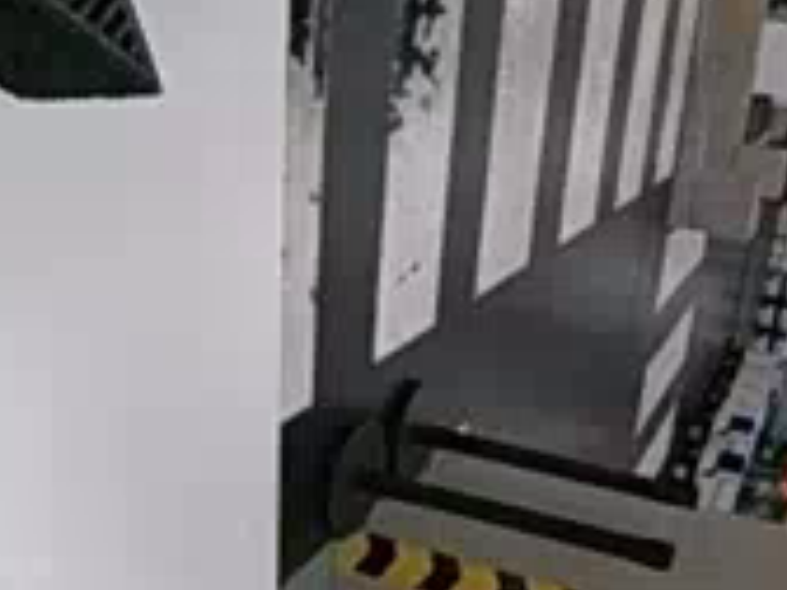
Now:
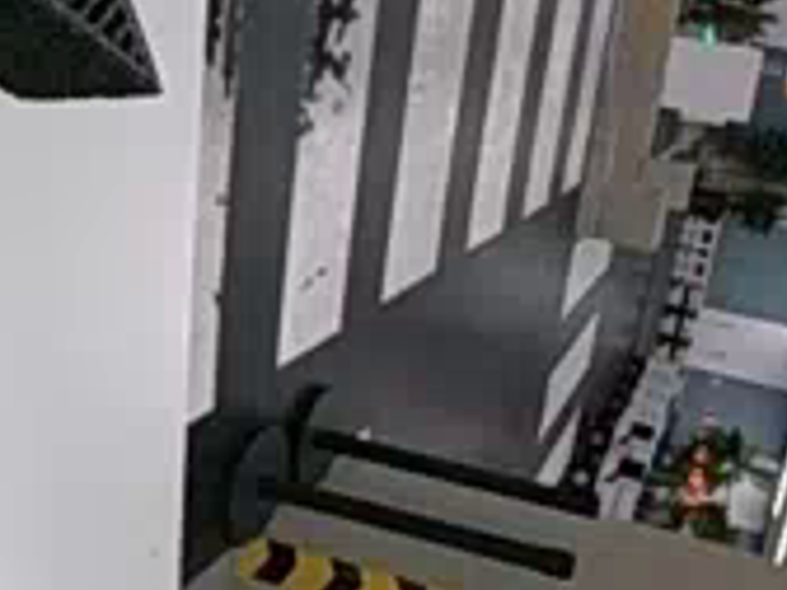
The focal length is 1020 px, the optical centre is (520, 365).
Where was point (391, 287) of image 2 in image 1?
[484, 283]
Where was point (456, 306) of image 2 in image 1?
[548, 300]
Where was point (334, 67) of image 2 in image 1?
[423, 63]
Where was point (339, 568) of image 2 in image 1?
[438, 561]
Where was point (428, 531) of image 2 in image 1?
[522, 522]
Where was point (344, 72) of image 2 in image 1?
[432, 68]
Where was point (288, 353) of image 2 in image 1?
[383, 349]
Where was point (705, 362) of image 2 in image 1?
out of view
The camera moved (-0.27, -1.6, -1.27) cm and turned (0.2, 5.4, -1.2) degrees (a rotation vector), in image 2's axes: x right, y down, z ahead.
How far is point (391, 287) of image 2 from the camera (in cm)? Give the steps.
In image 1: (484, 283)
Lens distortion: small
Without the rotation = (484, 283) rotated by (-0.2, -5.4, 1.2) degrees = (389, 284)
Parallax in y = 284 - 287 = -3 px, too small to triangulate
Depth by eye ≈ 343.7 cm
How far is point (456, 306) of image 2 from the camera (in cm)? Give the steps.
In image 1: (548, 300)
Lens distortion: small
Without the rotation = (548, 300) rotated by (-0.2, -5.4, 1.2) degrees = (453, 303)
Parallax in x = 453 - 456 = -3 px, too small to triangulate
Depth by eye ≈ 434.4 cm
